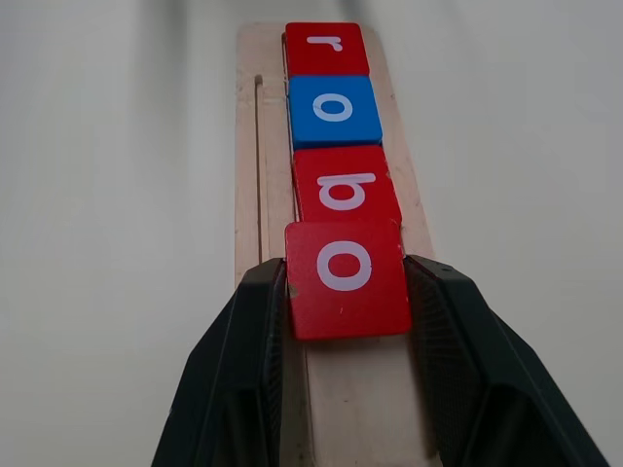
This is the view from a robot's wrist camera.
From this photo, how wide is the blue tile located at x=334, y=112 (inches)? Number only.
1.2
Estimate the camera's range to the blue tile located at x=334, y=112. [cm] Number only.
13.5
